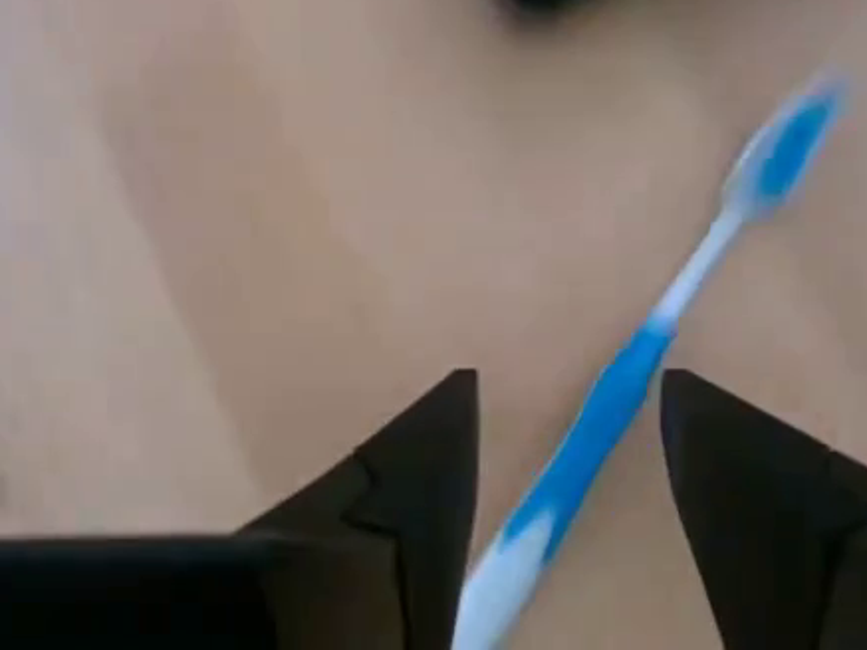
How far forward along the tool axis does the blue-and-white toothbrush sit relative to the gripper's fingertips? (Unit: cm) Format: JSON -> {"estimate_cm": 6.2}
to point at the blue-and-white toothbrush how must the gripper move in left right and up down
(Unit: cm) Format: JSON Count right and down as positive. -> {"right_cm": 5.0, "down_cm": -2.6}
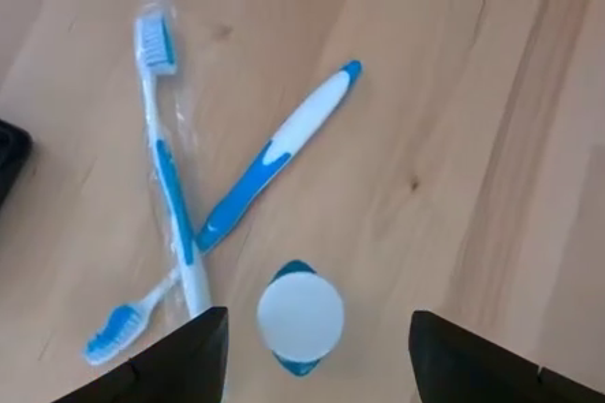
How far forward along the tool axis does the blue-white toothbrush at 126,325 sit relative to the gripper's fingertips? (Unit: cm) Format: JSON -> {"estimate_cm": 7.4}
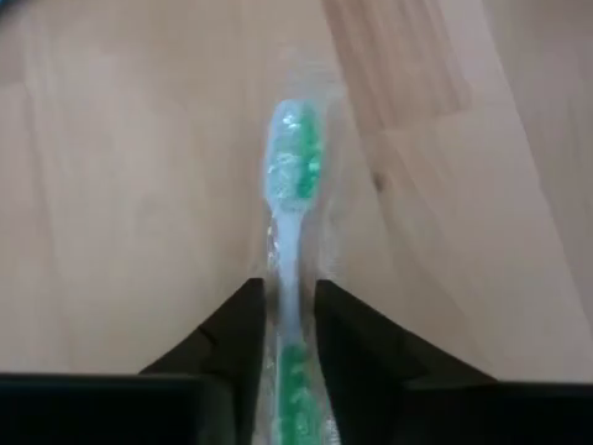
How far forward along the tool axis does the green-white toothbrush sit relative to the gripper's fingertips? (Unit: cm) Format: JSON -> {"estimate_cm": 2.2}
